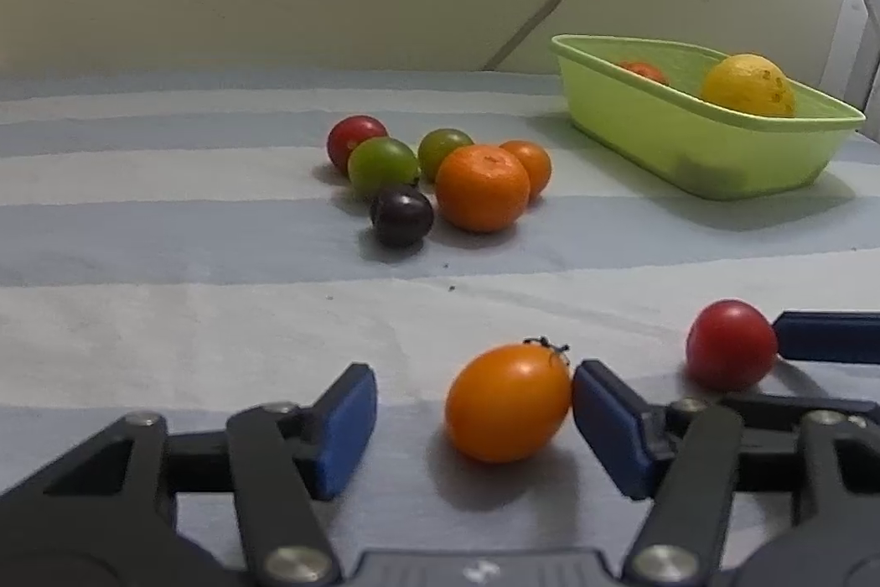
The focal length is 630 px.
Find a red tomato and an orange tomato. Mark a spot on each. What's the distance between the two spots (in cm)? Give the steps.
Red tomato: at (728, 346), depth: about 18.5 cm
Orange tomato: at (509, 399), depth: about 15.0 cm
Difference across the image: about 7.1 cm
Depth difference = 18.5 - 15.0 = 3.5 cm
Straight-line distance = sqrt(difference across the image^2 + depth difference^2) = sqrt(7.1^2 + 3.5^2) = 7.9 cm
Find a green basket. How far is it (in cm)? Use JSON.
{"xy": [719, 153], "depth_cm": 30.9}
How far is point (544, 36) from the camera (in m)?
0.545
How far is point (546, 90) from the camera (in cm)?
49.4
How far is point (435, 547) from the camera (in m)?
0.137
